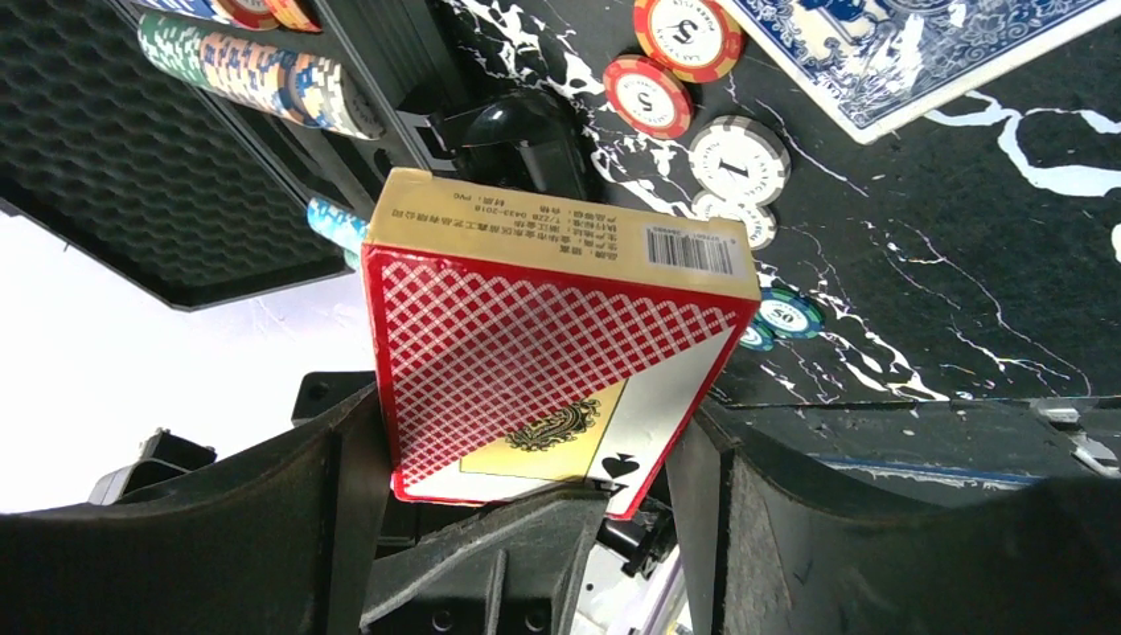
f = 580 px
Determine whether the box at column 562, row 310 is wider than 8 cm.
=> Nope.
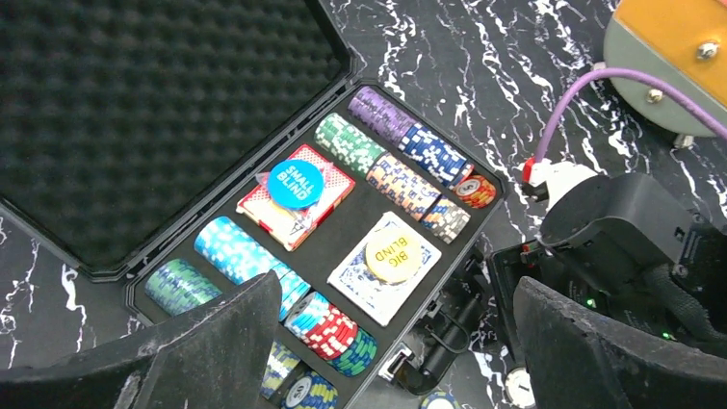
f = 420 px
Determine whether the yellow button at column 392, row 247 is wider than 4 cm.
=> Yep.
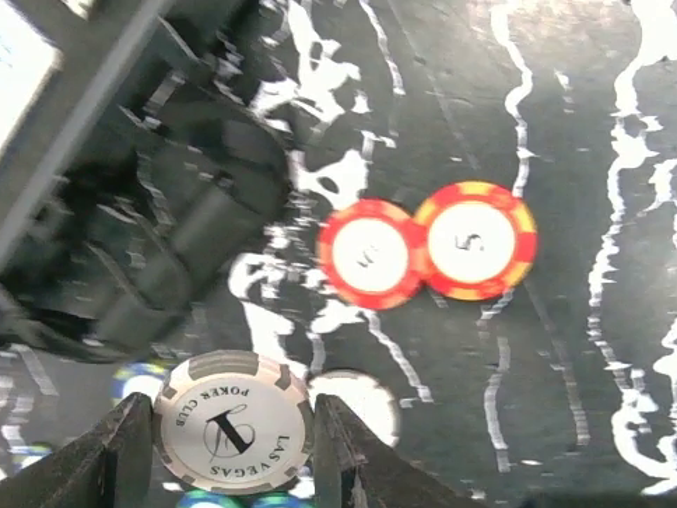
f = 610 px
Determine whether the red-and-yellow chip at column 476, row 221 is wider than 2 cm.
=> Yep.
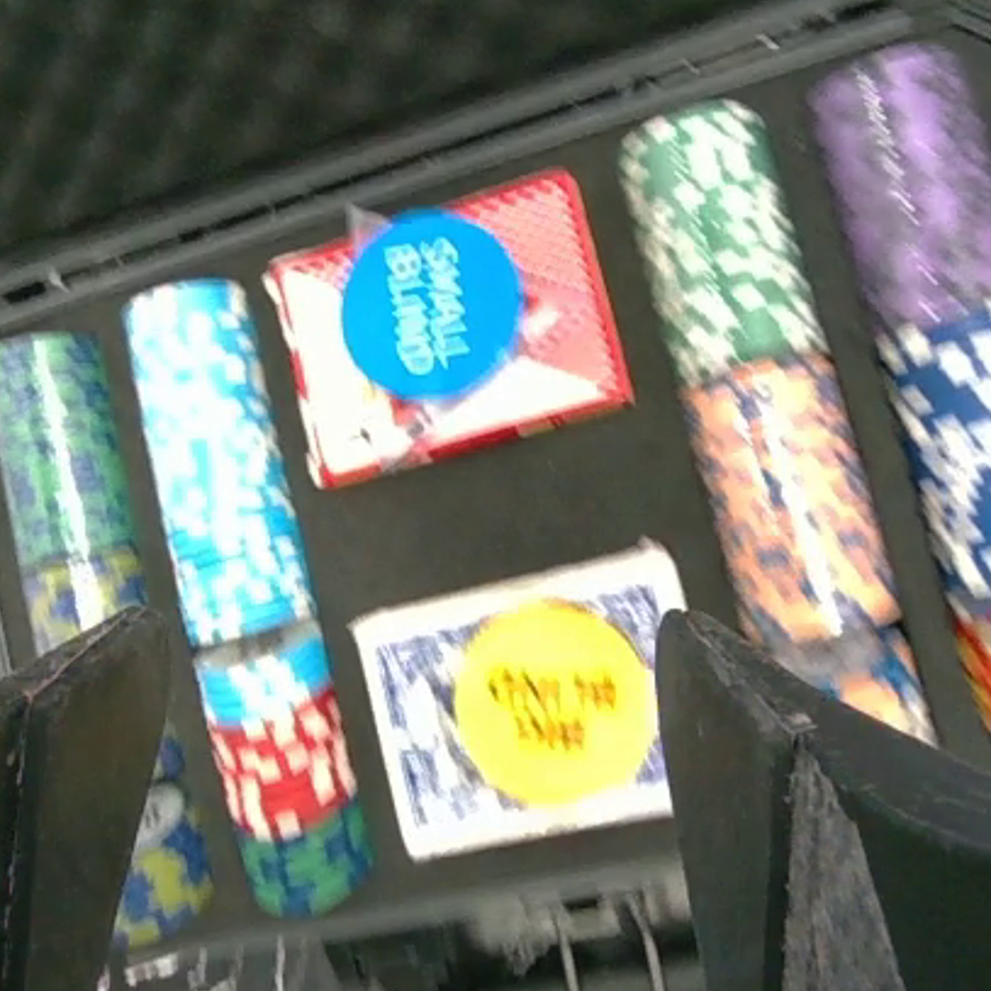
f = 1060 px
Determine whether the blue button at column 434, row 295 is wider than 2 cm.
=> Yep.
